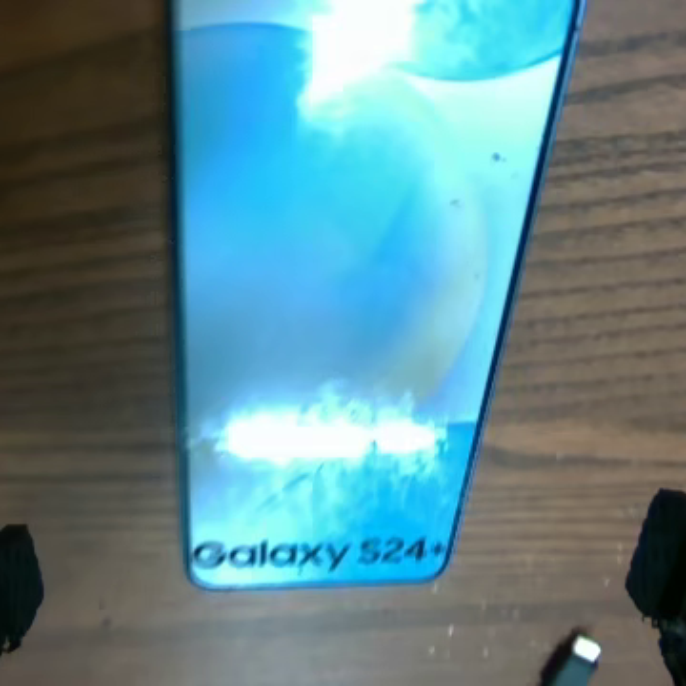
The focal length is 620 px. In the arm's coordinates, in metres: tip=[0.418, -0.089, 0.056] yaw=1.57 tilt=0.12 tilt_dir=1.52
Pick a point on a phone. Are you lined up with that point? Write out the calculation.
Phone: at (364, 107)
Going straight down, the gripper lands at: (282, 389)
Offset right in the image ≈ 0.016 m
Offset up in the image ≈ 0.061 m
Image right, in the arm's axes = (cos(yaw), sin(yaw)) = (cos(1.57), sin(1.57)) = (0.001, 1.000)
Image up, in the arm's axes = (-sin(yaw), cos(yaw)) = (-1.000, 0.001)
Move = offset right · image right + offset up · image up = 0.016 · (0.001, 1.000) + 0.061 · (-1.000, 0.001) = (-0.061, 0.016) m
New position = tip + move = (0.418, -0.089) + (-0.061, 0.016) = (0.357, -0.073) m
Distance to move = √((-0.061)² + 0.016²) = 0.063 m
Lined up (within 0.02 m)? 0.063 ≥ 0.02, so no
